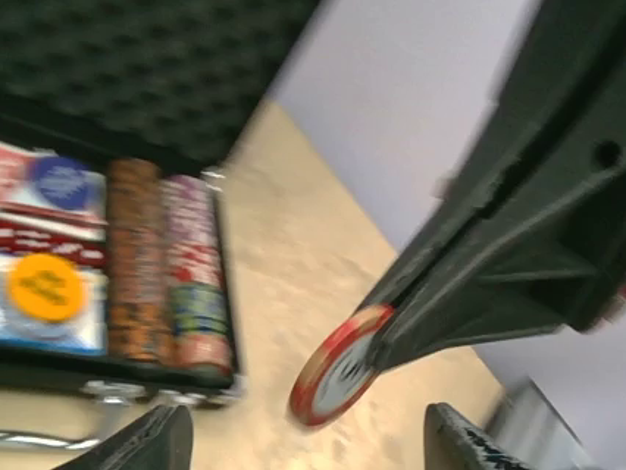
> Distance between end-effector fingertips and the red poker chip at [335, 379]? Report lengths in meters. No need to be exact. Digits only.
0.02
> In the approach direction, what's the distance between the fingertips and the yellow button? Report lengths in meters. No need to be exact. Digits only.
0.20
> gripper to the yellow button: go left or go right?
left
